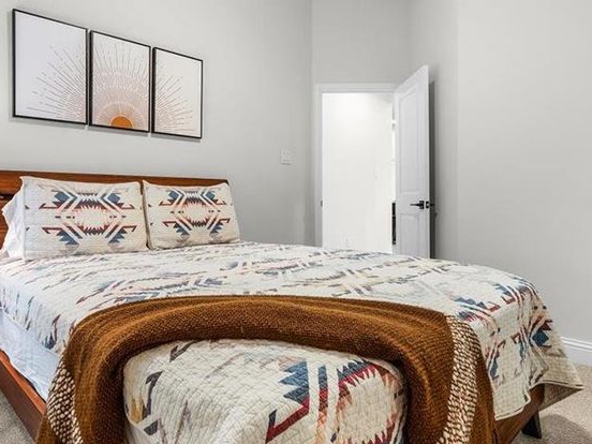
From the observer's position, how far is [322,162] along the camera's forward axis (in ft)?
14.0

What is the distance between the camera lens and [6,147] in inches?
91.0

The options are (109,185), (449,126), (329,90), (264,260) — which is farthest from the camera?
(329,90)

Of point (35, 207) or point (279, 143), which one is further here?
point (279, 143)

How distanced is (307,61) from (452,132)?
1583 millimetres

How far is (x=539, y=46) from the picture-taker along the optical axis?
112 inches

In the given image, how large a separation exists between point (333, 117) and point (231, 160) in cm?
276

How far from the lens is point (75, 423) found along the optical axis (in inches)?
37.7

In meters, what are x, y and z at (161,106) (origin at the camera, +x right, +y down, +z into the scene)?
(-0.97, -0.83, 3.00)

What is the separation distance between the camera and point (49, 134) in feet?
8.13

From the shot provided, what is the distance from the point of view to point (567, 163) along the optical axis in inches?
110

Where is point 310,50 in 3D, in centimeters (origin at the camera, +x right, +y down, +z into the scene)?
(13, -169, 420)

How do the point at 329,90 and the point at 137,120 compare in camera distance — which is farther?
the point at 329,90

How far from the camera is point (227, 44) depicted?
346cm

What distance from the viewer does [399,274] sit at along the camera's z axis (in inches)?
65.4

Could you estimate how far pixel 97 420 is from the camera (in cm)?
89

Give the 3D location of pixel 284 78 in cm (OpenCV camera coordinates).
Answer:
(-11, -134, 396)

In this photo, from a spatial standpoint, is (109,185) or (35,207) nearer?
(35,207)

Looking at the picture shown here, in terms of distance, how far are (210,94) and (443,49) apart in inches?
75.0

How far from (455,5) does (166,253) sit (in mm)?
2775

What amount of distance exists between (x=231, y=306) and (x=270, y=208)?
2.89 m

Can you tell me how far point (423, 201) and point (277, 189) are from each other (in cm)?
126

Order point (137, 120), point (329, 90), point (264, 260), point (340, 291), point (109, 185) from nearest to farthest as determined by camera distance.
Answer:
point (340, 291), point (264, 260), point (109, 185), point (137, 120), point (329, 90)
